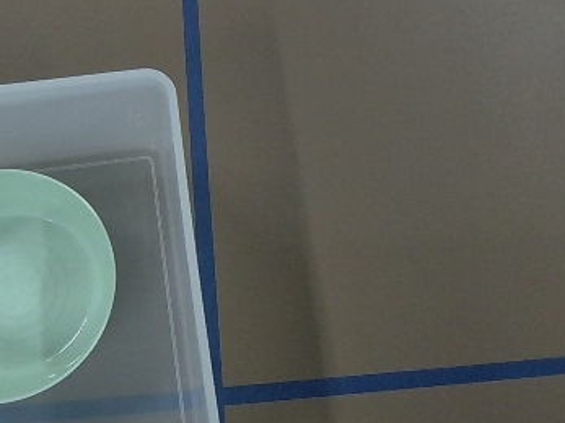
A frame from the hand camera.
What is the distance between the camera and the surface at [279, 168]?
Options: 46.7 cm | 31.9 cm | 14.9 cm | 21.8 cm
46.7 cm
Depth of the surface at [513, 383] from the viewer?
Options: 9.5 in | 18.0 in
18.0 in
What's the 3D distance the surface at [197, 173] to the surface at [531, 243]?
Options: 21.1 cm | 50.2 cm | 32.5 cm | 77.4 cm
21.1 cm
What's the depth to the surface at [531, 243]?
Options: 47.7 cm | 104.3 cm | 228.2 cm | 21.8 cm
47.7 cm
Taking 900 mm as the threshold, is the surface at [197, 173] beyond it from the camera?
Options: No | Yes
No
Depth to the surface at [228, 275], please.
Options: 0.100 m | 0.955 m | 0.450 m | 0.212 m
0.450 m
